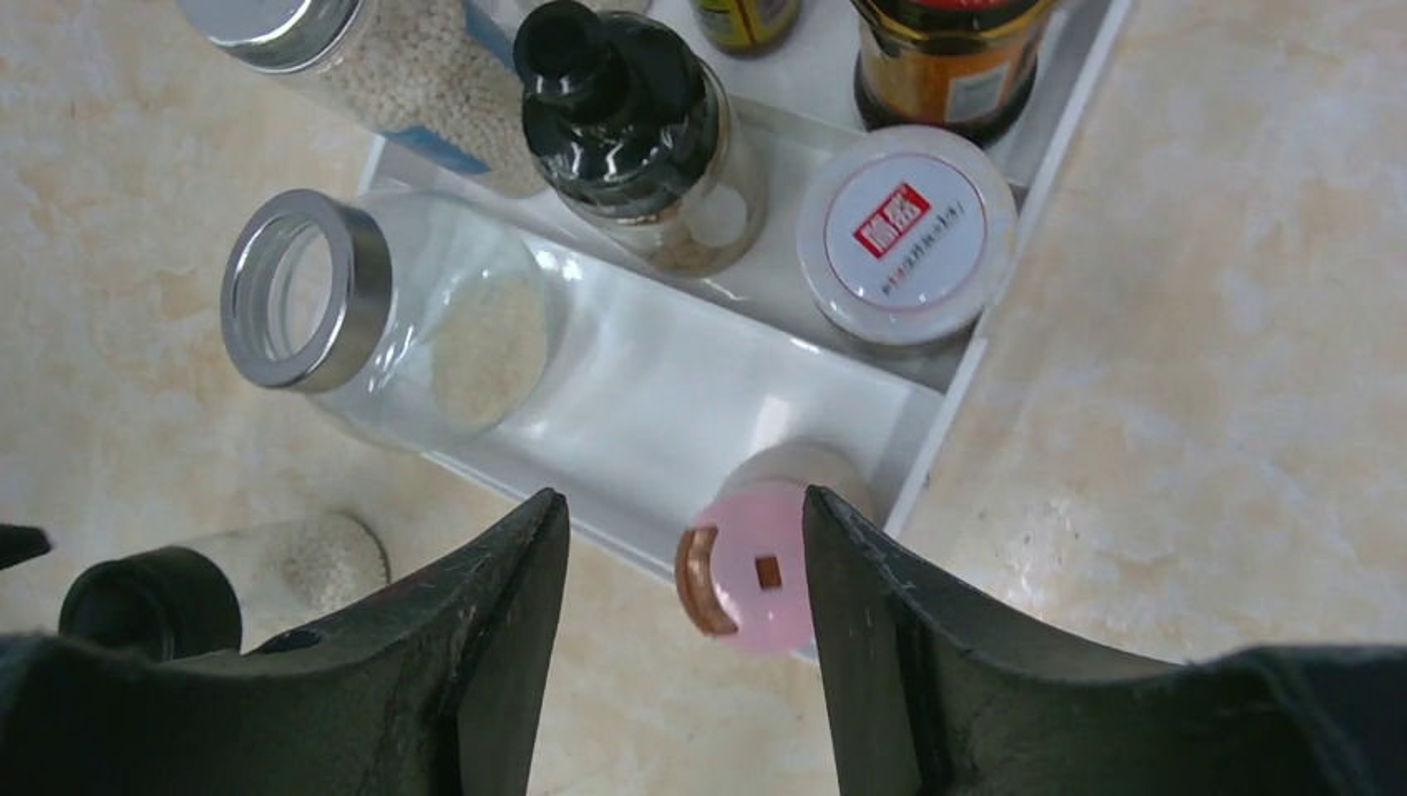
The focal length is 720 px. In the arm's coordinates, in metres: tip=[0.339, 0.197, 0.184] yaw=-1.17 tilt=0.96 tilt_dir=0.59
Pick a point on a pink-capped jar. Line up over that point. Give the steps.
Pink-capped jar: pixel (755, 581)
Going straight down, the gripper lands at: (738, 487)
Error right in the picture: about 0.005 m
Error up in the picture: about -0.026 m
Picture right, in the arm's axes = (cos(yaw), sin(yaw)) = (cos(-1.17), sin(-1.17)) = (0.390, -0.921)
Picture up, in the arm's axes = (-sin(yaw), cos(yaw)) = (0.921, 0.390)
Move = error right * picture right + error up * picture up = 0.005 * (0.390, -0.921) + (-0.026) * (0.921, 0.390) = (-0.022, -0.015) m
New position = tip + move = (0.339, 0.197) + (-0.022, -0.015) = (0.317, 0.182) m
Length of the move = sqrt((-0.022)^2 + (-0.015)^2) = 0.027 m
Already lined up (within 0.02 m)? 0.027 >= 0.02, so no
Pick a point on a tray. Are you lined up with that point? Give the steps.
Tray: pixel (664, 398)
Going straight down, the gripper lands at: (738, 487)
Error right in the picture: about -0.055 m
Error up in the picture: about 0.033 m
Picture right, in the arm's axes = (cos(yaw), sin(yaw)) = (cos(-1.17), sin(-1.17)) = (0.390, -0.921)
Picture up, in the arm's axes = (-sin(yaw), cos(yaw)) = (0.921, 0.390)
Move = error right * picture right + error up * picture up = -0.055 * (0.390, -0.921) + 0.033 * (0.921, 0.390) = (0.009, 0.064) m
New position = tip + move = (0.339, 0.197) + (0.009, 0.064) = (0.348, 0.261) m
Length of the move = sqrt(0.009^2 + 0.064^2) = 0.065 m
Lined up (within 0.02 m)? 0.065 >= 0.02, so no
